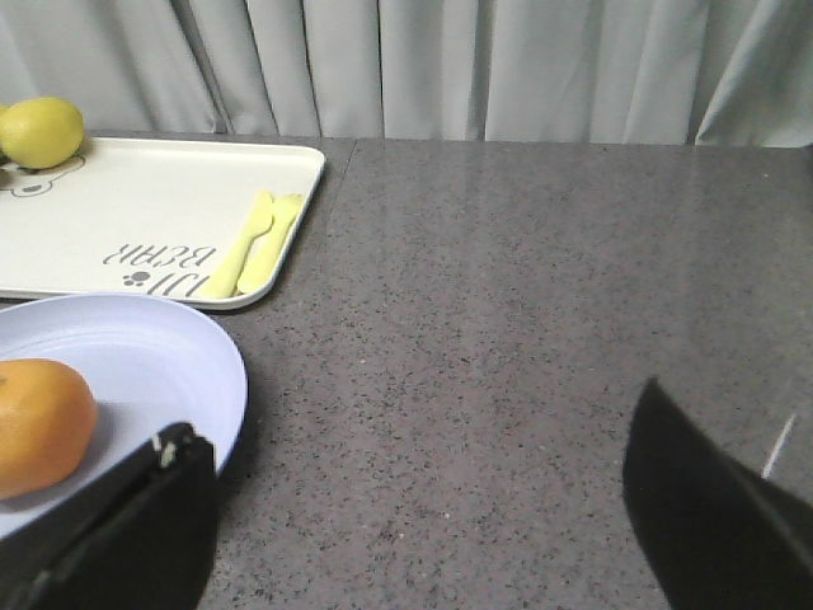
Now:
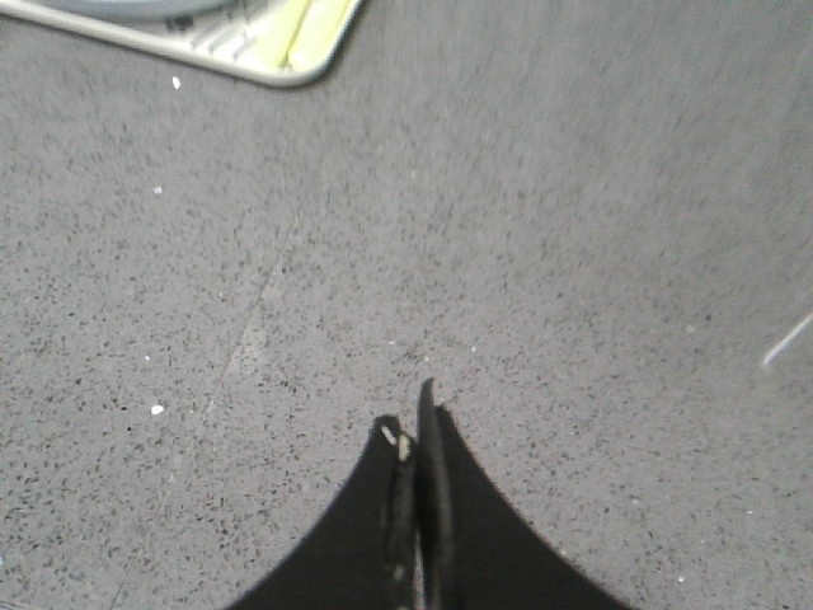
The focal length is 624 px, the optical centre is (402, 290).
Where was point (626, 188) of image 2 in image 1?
[559, 337]
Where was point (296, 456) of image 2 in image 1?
out of view
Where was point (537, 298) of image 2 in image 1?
[500, 451]
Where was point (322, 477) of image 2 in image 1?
out of view
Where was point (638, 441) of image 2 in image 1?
[630, 576]
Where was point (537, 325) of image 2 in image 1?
[505, 478]
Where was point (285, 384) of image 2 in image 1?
[260, 591]
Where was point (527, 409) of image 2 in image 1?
[512, 566]
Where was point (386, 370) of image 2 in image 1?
[363, 554]
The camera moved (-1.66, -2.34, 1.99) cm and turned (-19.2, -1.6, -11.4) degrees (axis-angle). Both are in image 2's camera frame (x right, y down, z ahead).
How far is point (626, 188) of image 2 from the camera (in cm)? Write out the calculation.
In image 1: (559, 337)
Lens distortion: small
Without the rotation = (559, 337) rotated by (19.2, 1.6, 11.4) degrees = (590, 159)
Shift in x = 590 - 626 = -36 px
Pixels from centre = 590 - 402 = 188 px
Depth = (focal length * move right - pixels from centre * move ahead) / shift = (624 * (-1.66) - 188 * 1.99) / (-36) = (-1035.84 - 374.12) / (-36) = -1409.96 / (-36) = 39.2 cm
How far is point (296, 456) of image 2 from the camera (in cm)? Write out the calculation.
In image 1: out of view, so can't triangulate
Depth: about 27.9 cm
